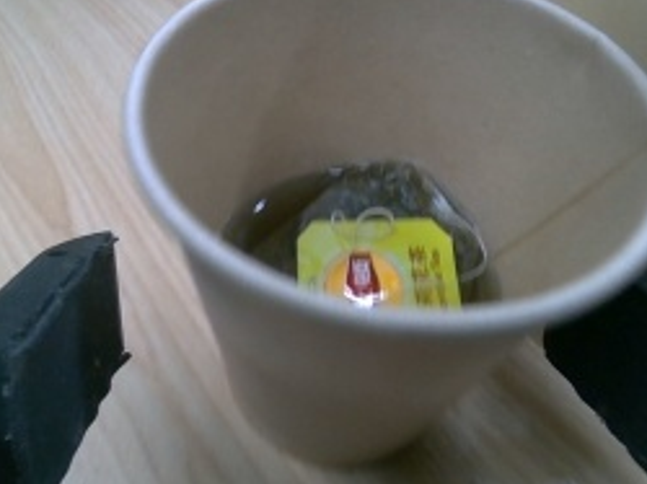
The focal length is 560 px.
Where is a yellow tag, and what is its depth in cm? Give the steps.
Position in the image: (405, 254)
Opposite edges: (298, 262), (454, 262)
Span in pixels = 454 - 298 = 156 px
Real span: about 3.1 cm
Distance = focal length * real span / span in pixels = 560 * 3.1 / 156 = 11.1 cm
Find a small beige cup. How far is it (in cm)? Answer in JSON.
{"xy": [332, 63], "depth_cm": 11.2}
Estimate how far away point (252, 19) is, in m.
0.100
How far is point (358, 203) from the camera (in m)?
0.120
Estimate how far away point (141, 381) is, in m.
0.134
